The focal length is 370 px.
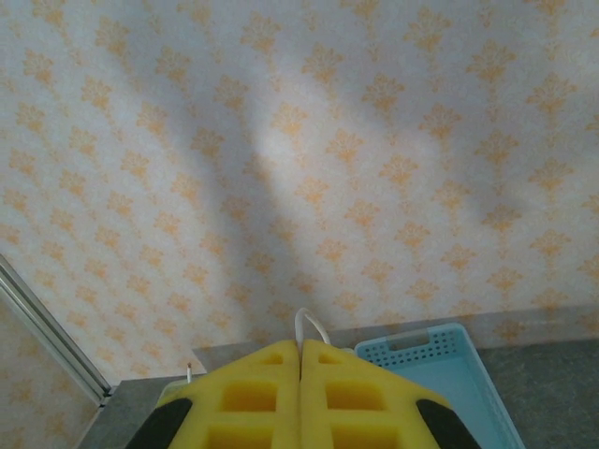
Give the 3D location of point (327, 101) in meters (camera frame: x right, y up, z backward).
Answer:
(0.035, 0.176, -0.536)

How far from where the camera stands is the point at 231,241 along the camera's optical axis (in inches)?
27.08

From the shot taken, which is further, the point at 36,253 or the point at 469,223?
the point at 36,253

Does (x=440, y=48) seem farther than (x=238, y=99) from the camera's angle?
No

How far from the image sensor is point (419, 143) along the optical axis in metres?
0.548

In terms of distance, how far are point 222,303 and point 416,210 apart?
1.442 ft

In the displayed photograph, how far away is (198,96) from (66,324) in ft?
2.241

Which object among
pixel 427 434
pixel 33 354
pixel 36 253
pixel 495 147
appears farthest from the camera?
pixel 33 354

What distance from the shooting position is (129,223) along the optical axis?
0.700 metres

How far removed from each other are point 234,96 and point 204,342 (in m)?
0.564

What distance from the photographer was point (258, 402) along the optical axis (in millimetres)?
72

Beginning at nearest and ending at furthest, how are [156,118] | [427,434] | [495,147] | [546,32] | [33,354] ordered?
[427,434] → [546,32] → [495,147] → [156,118] → [33,354]

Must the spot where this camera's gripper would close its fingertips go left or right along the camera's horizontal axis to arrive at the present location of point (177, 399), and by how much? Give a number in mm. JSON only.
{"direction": "left", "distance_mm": 22}

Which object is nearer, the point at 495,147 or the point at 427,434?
the point at 427,434

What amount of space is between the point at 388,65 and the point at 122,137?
0.444 meters

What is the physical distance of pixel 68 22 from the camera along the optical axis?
0.532 meters

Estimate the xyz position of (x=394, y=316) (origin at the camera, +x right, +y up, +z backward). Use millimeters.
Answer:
(180, -188, -723)

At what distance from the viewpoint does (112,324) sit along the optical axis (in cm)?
85.5

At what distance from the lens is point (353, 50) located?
0.498 meters

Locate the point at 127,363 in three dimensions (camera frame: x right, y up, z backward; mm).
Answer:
(-446, -361, -923)

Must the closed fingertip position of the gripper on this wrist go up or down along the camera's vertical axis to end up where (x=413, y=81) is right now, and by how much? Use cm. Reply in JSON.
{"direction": "up", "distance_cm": 22.9}

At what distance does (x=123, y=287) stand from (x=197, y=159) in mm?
371

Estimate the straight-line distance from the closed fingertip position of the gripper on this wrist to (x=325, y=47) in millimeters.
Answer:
492

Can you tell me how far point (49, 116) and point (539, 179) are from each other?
79.6cm

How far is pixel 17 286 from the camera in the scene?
81.0 centimetres

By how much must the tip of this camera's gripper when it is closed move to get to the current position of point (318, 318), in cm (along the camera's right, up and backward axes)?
(3.1, -16.5, -65.9)

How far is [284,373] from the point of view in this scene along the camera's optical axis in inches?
2.86
